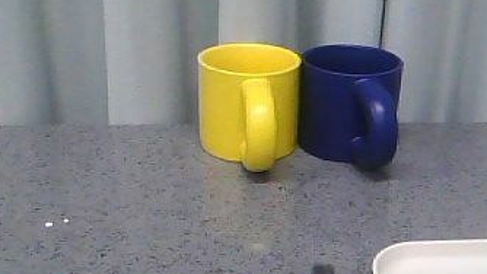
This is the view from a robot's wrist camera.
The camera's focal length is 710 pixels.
Moving the center of a region of interest from the yellow mug located at x=250, y=105 over to the navy mug located at x=350, y=101, is the horizontal move to the right or left? -> right
Would a coin placed midway between the navy mug located at x=350, y=101 and the yellow mug located at x=250, y=105 be on the right of the yellow mug located at x=250, y=105 in the photo? -> yes
